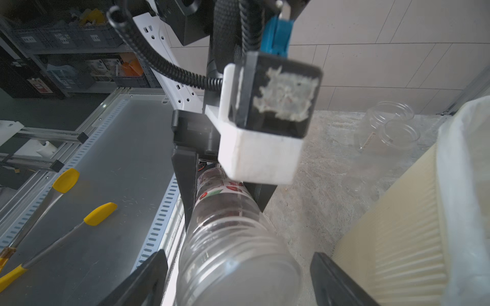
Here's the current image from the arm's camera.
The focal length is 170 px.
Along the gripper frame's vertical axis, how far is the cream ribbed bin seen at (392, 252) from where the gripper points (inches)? 2.3 down
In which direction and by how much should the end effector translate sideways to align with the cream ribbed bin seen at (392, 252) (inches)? 5.9 to the right
